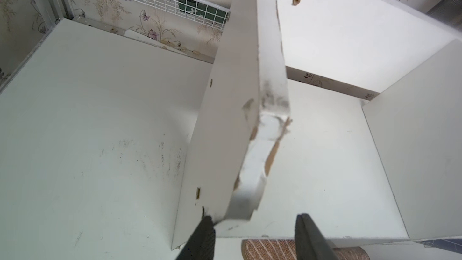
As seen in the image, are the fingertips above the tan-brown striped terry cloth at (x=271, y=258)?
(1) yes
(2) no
1
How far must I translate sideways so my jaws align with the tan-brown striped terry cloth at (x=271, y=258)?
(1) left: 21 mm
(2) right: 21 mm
2
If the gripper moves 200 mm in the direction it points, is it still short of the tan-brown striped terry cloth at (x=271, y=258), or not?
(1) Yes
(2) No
2
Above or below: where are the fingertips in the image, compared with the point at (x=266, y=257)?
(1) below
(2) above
2
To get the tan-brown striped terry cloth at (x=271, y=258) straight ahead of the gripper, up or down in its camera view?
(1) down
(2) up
1
